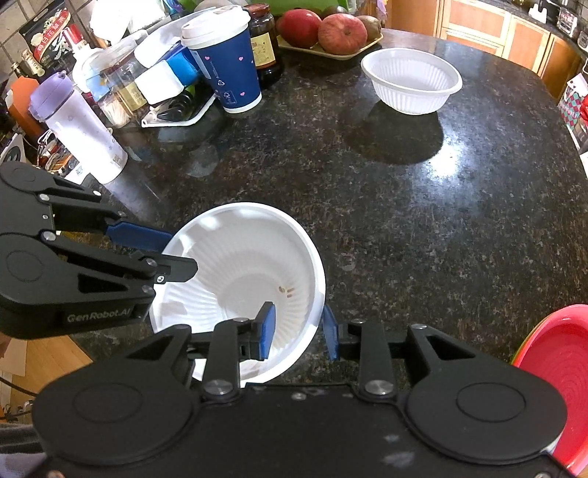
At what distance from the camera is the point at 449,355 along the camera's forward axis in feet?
0.231

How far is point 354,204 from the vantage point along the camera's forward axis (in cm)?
26.6

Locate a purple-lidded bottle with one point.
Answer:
[76, 121]

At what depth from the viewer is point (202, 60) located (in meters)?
0.271

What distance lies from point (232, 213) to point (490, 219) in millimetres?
252

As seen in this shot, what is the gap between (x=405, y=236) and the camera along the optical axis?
0.802 feet

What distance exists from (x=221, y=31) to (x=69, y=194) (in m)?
0.246

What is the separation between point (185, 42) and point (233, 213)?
0.249 metres

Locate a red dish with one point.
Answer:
(558,349)

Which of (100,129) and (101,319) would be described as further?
(100,129)

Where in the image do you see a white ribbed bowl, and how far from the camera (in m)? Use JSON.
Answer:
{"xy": [239, 272], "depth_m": 0.210}

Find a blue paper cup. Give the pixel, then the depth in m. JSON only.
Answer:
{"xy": [224, 59], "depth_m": 0.272}

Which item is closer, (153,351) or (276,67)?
(153,351)

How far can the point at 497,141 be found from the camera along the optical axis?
0.914ft

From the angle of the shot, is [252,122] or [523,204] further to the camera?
[252,122]

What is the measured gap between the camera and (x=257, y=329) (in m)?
0.104

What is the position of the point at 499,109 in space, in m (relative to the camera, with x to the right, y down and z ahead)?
(0.312, -0.210, 0.306)

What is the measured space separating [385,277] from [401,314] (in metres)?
0.035

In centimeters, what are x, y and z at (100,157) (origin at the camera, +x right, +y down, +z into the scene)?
(-30.0, -12.9, 31.4)

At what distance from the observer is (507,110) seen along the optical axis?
30.4 centimetres

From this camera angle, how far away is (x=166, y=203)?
0.306 meters

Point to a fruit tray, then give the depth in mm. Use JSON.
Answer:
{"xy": [315, 48], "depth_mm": 412}
